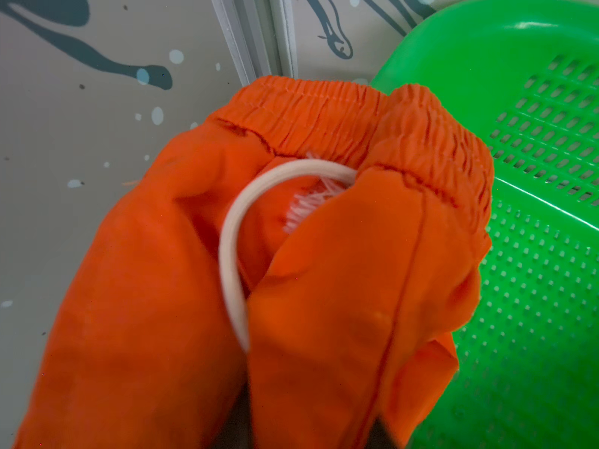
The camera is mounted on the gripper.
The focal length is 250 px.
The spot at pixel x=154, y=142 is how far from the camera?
18 centimeters
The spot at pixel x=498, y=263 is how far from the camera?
18 centimeters
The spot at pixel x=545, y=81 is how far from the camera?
14 centimeters
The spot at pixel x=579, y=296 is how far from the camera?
17 centimeters
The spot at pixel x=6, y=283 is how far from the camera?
13 centimeters
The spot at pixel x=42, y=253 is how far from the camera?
14 centimeters
